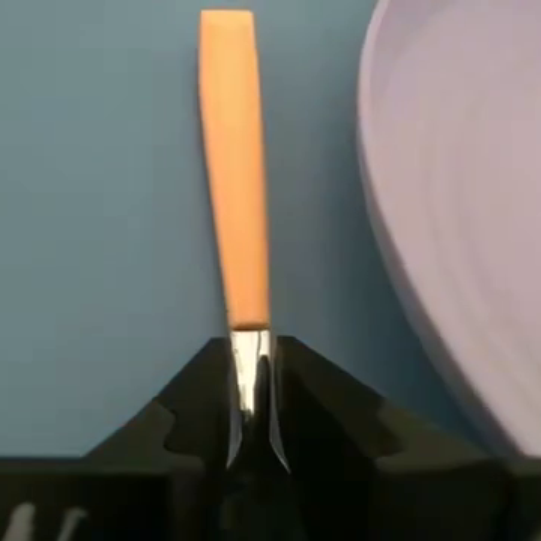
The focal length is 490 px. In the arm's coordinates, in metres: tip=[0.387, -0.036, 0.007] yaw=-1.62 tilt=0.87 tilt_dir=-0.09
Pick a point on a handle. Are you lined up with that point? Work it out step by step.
Handle: pixel (227, 39)
Going straight down, the gripper lands at: (248, 355)
Error right in the picture ≈ -0.004 m
Error up in the picture ≈ 0.095 m
Picture right, in the arm's axes = (cos(yaw), sin(yaw)) = (cos(-1.62), sin(-1.62)) = (-0.049, -0.999)
Picture up, in the arm's axes = (-sin(yaw), cos(yaw)) = (0.999, -0.049)
Move = error right · picture right + error up · picture up = -0.004 · (-0.049, -0.999) + 0.095 · (0.999, -0.049) = (0.095, -0.001) m
Goal = tip + move = (0.387, -0.036) + (0.095, -0.001) = (0.482, -0.037) m
Distance to move = √(0.095² + (-0.001)²) = 0.095 m
Lined up (within 0.02 m)? 0.095 ≥ 0.02, so no
